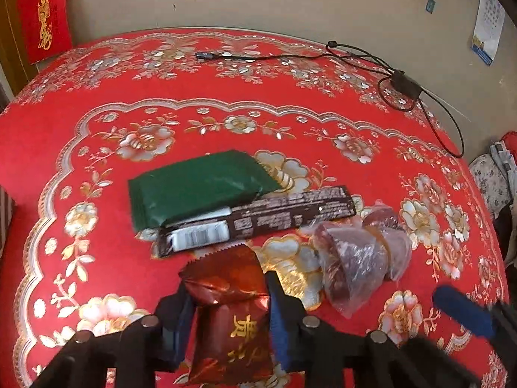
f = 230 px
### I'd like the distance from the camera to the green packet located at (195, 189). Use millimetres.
Approximately 141 mm.

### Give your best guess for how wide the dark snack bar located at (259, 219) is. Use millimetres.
Approximately 20 mm.

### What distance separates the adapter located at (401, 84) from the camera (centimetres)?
Depth: 30.5 cm.

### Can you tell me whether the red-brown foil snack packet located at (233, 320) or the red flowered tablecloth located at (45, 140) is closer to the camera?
The red-brown foil snack packet is closest.

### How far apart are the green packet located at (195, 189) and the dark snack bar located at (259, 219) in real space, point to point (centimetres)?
That's roughly 4.4 cm.

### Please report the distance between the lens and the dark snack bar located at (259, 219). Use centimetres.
Somewhere near 14.0 cm.

